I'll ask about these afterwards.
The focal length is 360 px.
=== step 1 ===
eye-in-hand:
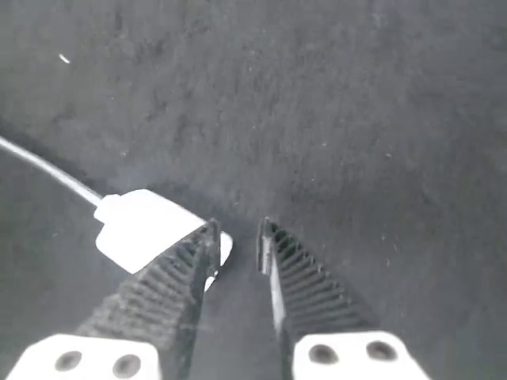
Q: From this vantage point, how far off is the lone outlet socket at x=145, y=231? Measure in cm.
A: 14.2 centimeters
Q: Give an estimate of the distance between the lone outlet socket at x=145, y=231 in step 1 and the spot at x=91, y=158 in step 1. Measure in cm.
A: 4.4 centimeters
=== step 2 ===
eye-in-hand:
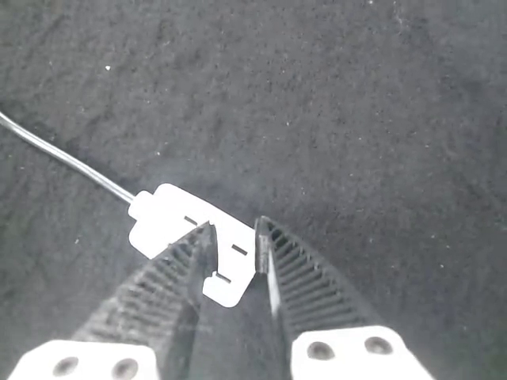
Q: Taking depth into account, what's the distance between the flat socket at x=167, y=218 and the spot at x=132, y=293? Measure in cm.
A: 5.3 centimeters
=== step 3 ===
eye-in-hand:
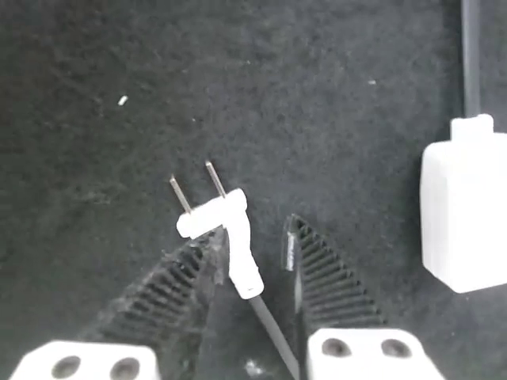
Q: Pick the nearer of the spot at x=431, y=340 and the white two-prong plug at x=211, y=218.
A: the white two-prong plug at x=211, y=218
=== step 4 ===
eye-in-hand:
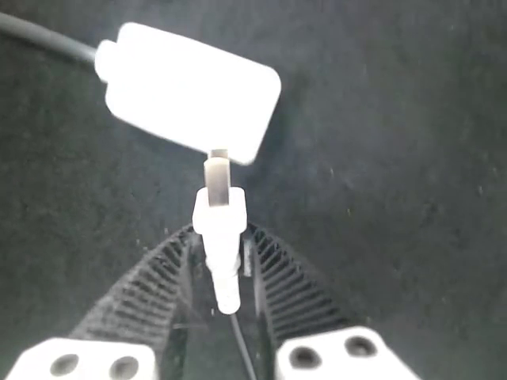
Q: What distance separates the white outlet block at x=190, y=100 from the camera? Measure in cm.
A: 10.8 centimeters
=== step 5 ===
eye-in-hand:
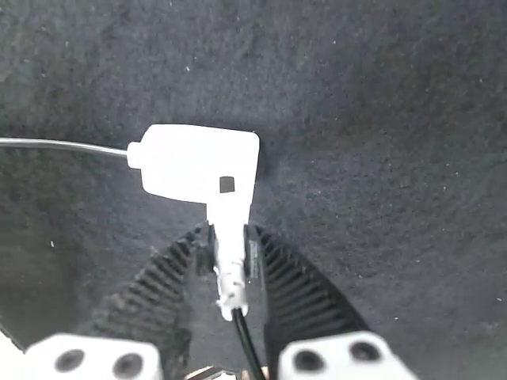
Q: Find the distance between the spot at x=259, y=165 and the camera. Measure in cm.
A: 16.7 centimeters
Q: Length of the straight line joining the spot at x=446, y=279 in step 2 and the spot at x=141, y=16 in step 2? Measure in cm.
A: 17.4 centimeters
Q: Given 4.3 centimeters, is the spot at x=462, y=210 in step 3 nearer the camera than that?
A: no
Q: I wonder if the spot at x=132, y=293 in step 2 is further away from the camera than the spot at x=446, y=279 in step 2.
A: no
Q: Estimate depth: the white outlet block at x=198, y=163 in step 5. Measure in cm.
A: 14.8 centimeters
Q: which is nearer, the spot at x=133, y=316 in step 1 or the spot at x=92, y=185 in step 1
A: the spot at x=133, y=316 in step 1
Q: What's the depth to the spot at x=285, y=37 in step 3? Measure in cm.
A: 10.7 centimeters
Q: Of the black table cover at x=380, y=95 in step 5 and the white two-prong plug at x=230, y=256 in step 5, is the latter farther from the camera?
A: no
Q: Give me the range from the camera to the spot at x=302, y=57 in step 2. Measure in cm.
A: 15.9 centimeters
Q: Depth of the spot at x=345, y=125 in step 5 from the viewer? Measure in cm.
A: 15.4 centimeters
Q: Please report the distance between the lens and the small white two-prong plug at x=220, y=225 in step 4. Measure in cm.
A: 11.0 centimeters
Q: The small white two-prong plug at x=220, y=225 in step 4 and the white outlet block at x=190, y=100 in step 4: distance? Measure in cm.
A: 3.9 centimeters
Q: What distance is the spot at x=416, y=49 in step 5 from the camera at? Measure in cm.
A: 13.6 centimeters
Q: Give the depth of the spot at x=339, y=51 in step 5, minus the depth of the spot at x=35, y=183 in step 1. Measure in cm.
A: -2.3 centimeters
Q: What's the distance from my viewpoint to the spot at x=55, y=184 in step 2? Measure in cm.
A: 15.9 centimeters
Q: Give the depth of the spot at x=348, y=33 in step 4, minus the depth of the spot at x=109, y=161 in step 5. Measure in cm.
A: -4.6 centimeters
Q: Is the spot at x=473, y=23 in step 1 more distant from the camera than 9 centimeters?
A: yes
